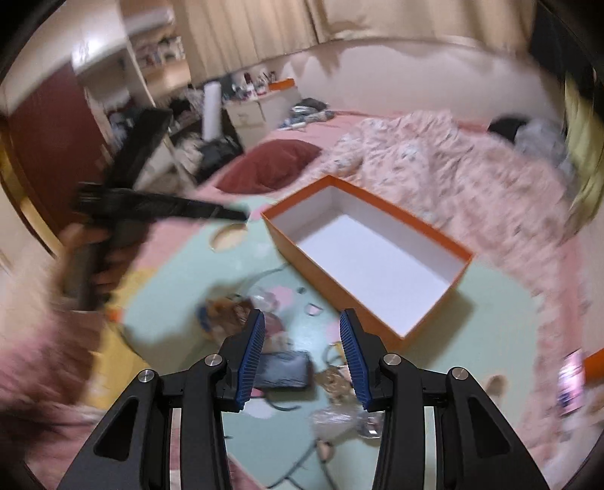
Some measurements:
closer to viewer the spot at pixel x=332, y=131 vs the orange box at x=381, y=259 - The orange box at x=381, y=259
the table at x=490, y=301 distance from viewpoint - 21.4 cm
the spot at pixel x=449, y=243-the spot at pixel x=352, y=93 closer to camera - The spot at pixel x=449, y=243
